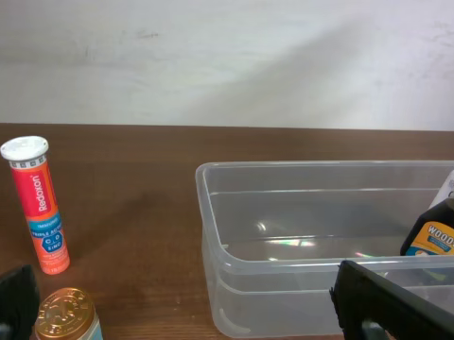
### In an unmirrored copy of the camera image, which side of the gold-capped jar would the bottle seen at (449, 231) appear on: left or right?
Right

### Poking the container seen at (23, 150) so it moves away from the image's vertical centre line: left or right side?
Right

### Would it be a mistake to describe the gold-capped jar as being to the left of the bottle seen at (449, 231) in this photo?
No

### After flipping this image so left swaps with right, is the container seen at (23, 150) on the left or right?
Right

